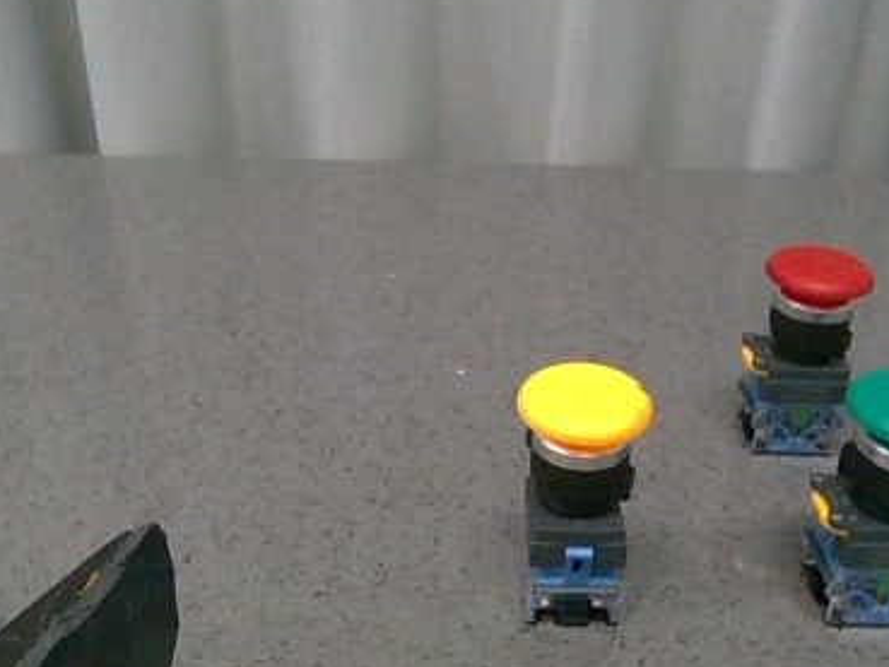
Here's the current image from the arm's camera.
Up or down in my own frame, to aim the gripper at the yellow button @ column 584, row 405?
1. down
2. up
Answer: 1. down
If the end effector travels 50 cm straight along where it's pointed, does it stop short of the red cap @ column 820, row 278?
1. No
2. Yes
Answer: 1. No
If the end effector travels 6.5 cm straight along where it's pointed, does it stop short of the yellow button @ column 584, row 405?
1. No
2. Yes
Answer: 2. Yes
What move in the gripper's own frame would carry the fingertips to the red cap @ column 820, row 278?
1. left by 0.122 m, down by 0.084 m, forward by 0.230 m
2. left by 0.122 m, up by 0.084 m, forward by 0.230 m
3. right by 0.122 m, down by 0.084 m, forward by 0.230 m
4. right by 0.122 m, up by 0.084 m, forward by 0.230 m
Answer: 3. right by 0.122 m, down by 0.084 m, forward by 0.230 m
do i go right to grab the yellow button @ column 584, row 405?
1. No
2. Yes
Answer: 2. Yes
